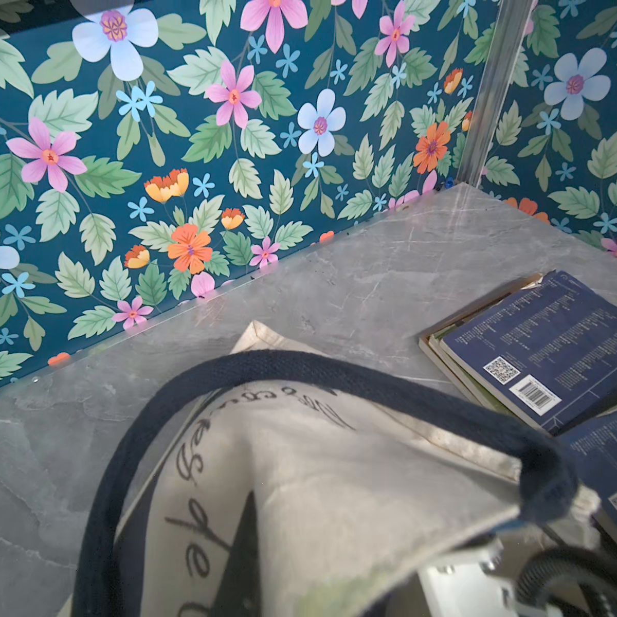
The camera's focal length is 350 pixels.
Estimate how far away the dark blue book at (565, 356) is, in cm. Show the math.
Real span ~ 15.4 cm
Edge pixels: (525, 288), (598, 412)
Apparent span = sqrt((598 - 525)**2 + (412 - 288)**2) = 144 px
Depth = focal length * real span / apparent span = 350 * 15.4 / 144 = 37.4 cm
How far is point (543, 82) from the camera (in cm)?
56.5
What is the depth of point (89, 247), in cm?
48.1
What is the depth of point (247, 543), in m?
0.080
